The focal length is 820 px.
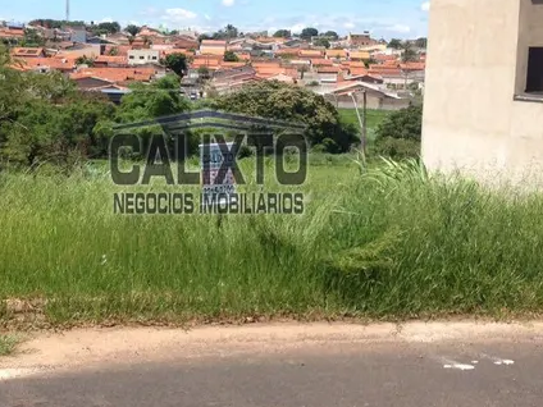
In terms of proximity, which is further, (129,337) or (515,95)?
(515,95)

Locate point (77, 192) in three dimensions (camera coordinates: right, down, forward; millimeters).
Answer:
(-1821, -101, 7551)

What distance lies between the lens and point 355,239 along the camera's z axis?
609 centimetres

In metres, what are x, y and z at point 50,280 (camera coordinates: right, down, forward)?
(-1.49, 0.52, 5.44)

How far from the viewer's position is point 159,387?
4.21 metres

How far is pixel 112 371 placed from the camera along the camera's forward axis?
442 cm

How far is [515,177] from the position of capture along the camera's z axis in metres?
18.6

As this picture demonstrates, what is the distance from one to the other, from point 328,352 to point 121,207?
291 centimetres

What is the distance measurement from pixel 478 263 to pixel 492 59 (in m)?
19.6

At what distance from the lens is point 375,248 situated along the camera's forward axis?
18.9 feet

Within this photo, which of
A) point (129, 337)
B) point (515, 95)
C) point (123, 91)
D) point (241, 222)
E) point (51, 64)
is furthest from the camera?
point (51, 64)

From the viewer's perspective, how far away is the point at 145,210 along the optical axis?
23.4ft

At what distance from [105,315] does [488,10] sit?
2177 cm

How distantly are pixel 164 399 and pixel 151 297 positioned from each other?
1438 mm

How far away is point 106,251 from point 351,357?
1.99 m

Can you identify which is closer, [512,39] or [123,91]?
[512,39]

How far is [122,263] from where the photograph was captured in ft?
18.7

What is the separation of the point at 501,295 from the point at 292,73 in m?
48.9

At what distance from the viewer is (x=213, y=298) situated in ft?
17.9

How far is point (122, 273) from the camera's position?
558 cm

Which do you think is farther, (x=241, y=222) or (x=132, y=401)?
(x=241, y=222)

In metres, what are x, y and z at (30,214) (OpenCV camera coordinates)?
(-1.98, 0.09, 6.59)

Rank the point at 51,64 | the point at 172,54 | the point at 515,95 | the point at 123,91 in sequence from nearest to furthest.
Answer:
the point at 515,95 < the point at 123,91 < the point at 51,64 < the point at 172,54
